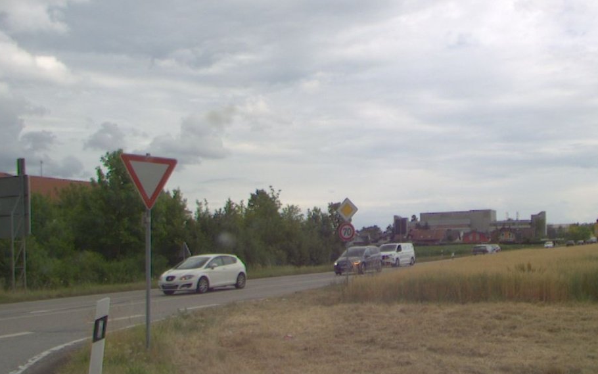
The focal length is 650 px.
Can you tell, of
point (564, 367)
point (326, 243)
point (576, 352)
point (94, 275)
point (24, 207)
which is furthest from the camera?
point (326, 243)

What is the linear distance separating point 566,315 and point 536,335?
278cm

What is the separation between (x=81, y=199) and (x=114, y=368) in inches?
1479

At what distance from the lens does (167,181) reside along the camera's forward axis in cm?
961

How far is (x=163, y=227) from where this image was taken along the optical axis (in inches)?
1766

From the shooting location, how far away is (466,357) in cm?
887

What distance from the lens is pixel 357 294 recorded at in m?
18.2

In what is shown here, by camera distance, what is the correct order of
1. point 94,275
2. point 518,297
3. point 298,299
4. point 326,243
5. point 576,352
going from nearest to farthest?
point 576,352 < point 518,297 < point 298,299 < point 94,275 < point 326,243

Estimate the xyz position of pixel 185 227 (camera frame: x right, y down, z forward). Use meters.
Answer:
(-7.96, 2.87, 47.45)

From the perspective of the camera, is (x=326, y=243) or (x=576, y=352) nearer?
(x=576, y=352)

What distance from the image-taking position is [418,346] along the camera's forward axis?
9.54 metres

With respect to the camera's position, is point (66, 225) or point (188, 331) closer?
point (188, 331)

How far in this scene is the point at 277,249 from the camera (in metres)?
57.8

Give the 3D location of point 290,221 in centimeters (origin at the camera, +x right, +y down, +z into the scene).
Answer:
(-67, 311, 6134)

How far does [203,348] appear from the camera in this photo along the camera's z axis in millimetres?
10271

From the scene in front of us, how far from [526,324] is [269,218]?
156 feet

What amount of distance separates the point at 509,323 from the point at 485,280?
4.27m

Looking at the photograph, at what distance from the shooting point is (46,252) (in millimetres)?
36874

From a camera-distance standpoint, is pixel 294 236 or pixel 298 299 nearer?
pixel 298 299

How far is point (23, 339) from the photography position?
11652 mm

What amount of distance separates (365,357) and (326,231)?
58857 millimetres

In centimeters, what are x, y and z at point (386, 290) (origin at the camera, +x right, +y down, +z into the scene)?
(257, 291, 1855)

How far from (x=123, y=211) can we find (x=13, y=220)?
17065mm
